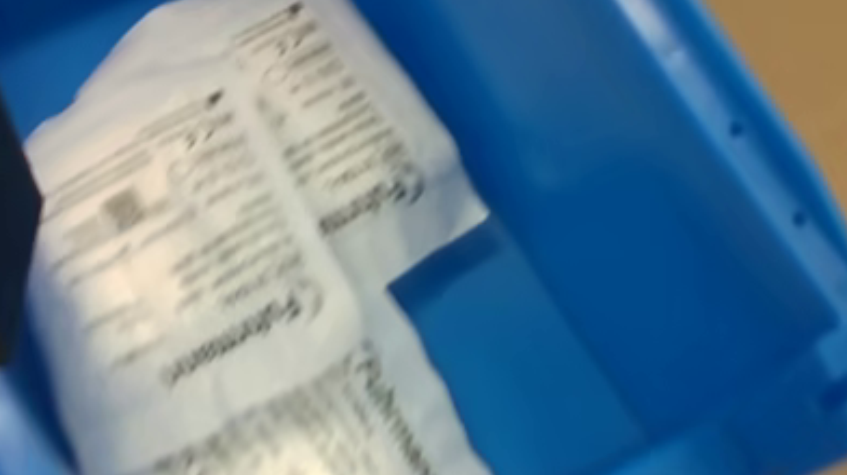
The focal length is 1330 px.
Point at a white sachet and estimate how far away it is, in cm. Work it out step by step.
Position in the image: (372, 158)
Endpoints: (161, 6), (480, 221)
Size in pixels = sqrt((480 - 161)^2 + (221 - 6)^2) = 385 px
Actual size ≈ 9.7 cm
Depth = focal length * actual size / size in pixels = 1330 * 9.7 / 385 = 33.5 cm
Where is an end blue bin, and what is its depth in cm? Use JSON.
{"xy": [666, 340], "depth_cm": 30.3}
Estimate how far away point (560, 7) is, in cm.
27.0
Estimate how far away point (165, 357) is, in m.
0.30
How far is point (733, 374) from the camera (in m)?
0.28
